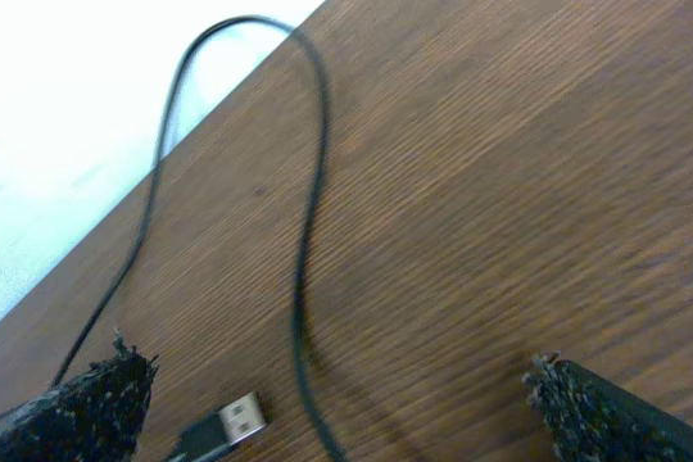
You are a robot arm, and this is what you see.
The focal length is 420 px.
Operator: The USB plug at (x=208, y=442), relative to the gripper: left side or right side?
(1) left (2) right
Robot: 1
Operator: how much further does the gripper need to advance to be level with the USB plug at (x=208, y=442)
(1) 14 centimetres (2) 5 centimetres (3) 8 centimetres (4) 3 centimetres
Robot: 4
Operator: In the gripper's camera frame: up or down to point at the USB plug at (x=208, y=442)?
(1) down (2) up
Robot: 1
